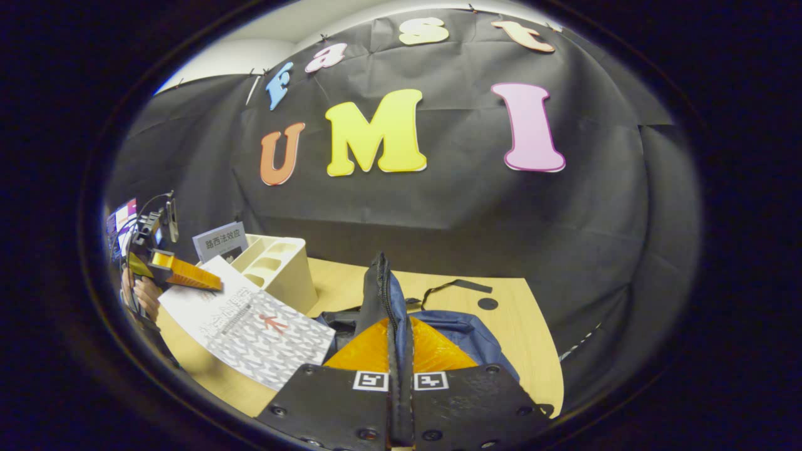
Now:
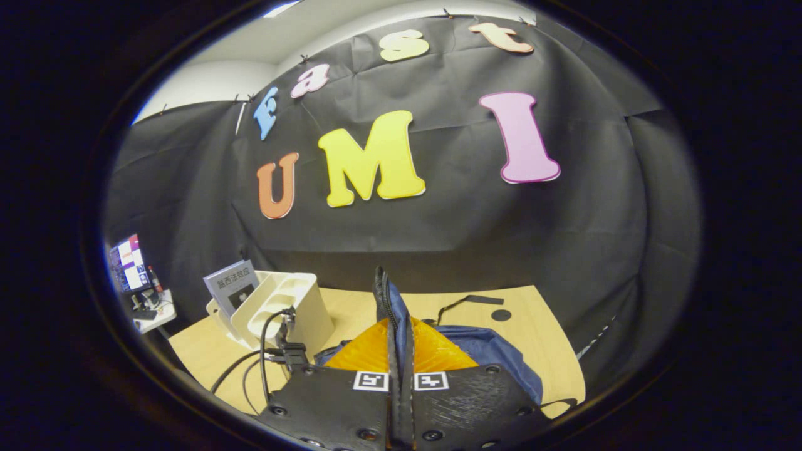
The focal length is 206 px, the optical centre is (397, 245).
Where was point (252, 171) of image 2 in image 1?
[257, 139]
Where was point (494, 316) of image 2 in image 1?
[480, 303]
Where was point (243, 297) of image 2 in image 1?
[230, 259]
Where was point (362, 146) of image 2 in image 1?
[368, 119]
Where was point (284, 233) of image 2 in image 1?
[281, 199]
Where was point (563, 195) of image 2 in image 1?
[565, 190]
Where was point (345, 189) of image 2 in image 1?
[346, 159]
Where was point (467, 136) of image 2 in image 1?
[474, 119]
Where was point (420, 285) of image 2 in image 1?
[409, 262]
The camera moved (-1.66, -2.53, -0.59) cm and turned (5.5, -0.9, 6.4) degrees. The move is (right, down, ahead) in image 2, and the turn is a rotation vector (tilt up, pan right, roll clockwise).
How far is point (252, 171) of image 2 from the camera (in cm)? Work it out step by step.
In image 1: (257, 139)
Lens distortion: too large to triangulate
Depth ≈ 84.9 cm
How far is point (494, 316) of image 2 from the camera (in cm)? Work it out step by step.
In image 1: (480, 303)
Lens distortion: too large to triangulate
Depth ≈ 48.9 cm
